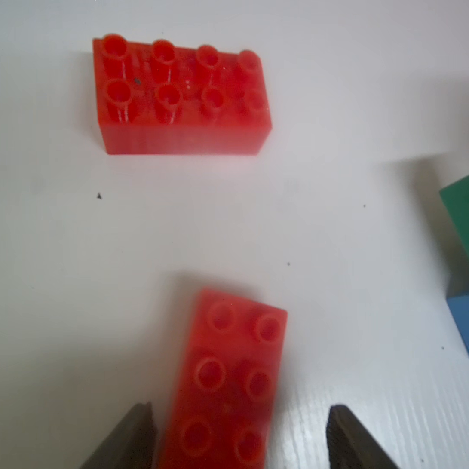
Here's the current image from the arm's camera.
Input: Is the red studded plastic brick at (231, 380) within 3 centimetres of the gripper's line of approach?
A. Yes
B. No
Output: A
